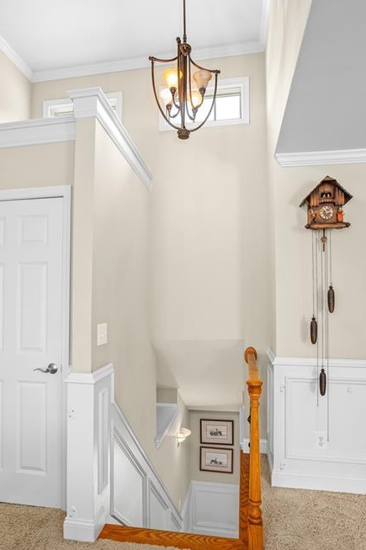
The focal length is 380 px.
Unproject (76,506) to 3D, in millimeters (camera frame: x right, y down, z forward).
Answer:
(-636, 1376, 2247)

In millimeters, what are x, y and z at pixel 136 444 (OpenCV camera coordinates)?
(-386, 1411, 3149)

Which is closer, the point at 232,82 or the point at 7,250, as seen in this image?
the point at 7,250

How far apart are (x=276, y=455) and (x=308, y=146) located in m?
2.36

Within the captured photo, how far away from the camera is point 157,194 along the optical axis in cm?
394

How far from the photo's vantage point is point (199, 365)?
167 inches

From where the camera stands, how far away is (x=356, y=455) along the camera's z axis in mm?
2801

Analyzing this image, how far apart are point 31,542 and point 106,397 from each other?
884 mm

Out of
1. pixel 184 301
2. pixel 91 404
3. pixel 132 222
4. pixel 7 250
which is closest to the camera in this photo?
pixel 91 404

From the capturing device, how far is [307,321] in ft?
9.79

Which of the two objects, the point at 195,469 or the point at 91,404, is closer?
the point at 91,404

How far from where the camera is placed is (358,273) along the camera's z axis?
2.91m

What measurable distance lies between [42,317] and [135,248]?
108 cm

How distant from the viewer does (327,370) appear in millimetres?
2899

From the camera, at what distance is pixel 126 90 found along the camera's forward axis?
407cm

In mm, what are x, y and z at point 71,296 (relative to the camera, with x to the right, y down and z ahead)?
(-761, 148, 2562)

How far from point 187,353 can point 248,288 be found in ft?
3.17

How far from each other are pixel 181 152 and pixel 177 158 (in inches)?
2.7

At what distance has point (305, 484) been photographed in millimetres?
2838

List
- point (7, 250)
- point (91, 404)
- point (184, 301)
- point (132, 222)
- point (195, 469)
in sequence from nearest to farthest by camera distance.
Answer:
point (91, 404), point (7, 250), point (132, 222), point (184, 301), point (195, 469)

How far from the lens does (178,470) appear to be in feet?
16.8

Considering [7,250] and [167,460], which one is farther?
[167,460]

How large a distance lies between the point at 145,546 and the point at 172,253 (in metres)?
2.50
